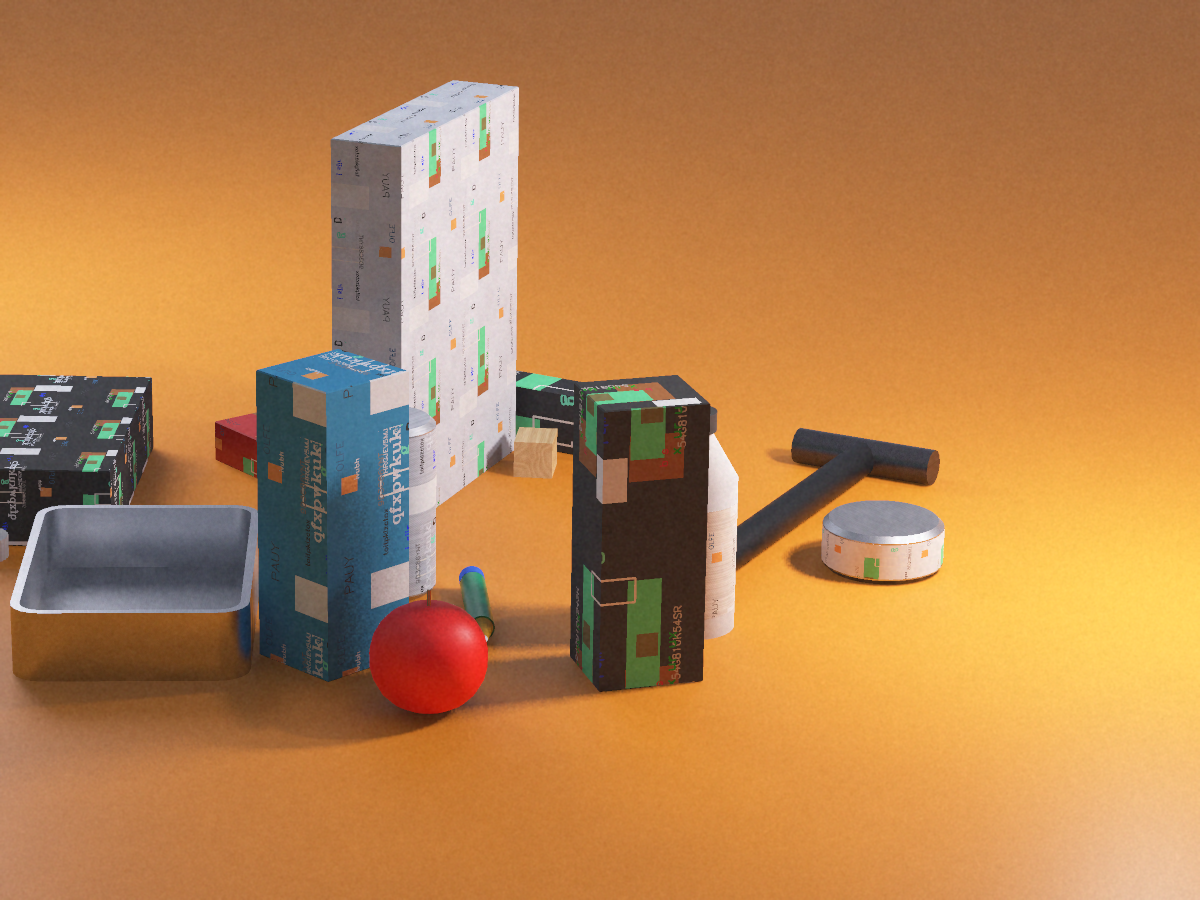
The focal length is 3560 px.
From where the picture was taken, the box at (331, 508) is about 2.2 m away.
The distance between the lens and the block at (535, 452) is 2.7 m.
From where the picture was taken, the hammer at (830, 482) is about 2.6 m away.
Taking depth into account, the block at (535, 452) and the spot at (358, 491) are 0.4 m apart.
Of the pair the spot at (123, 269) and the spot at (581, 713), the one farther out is the spot at (123, 269).
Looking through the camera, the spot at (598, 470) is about 2.2 m away.
